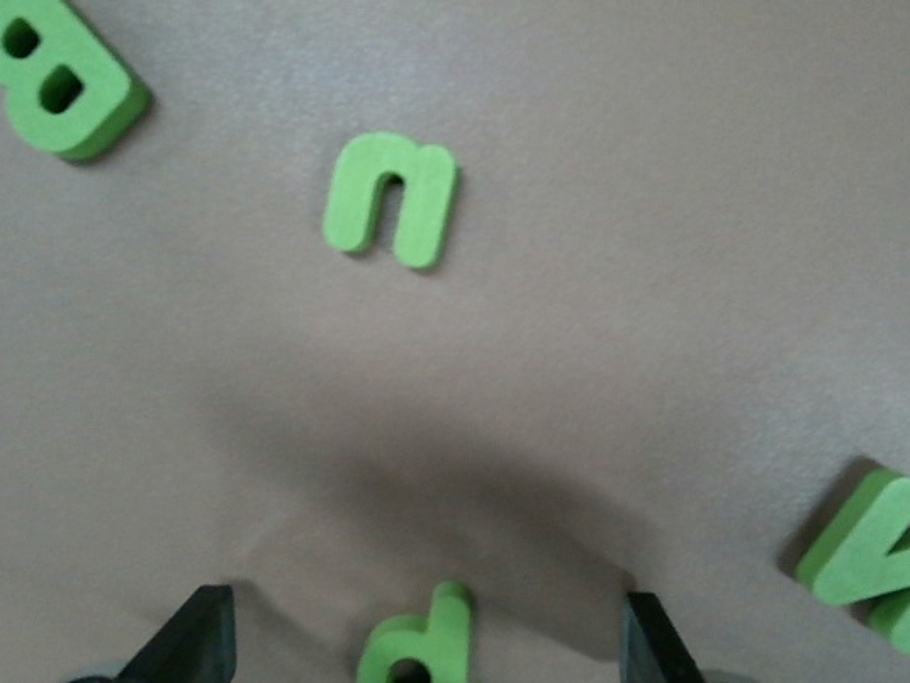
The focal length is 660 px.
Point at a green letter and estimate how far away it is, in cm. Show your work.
Position in the image: (75, 99)
Edge pixels: (7, 109), (90, 31)
Size in pixels = √((90 - 7)² + (109 - 31)²) = 114 px
Actual size ≈ 2.3 cm
Depth = focal length · actual size / size in pixels = 660 · 2.3 / 114 = 13.3 cm
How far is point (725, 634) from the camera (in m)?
0.149
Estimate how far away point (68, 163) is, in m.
0.138
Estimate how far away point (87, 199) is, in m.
0.139
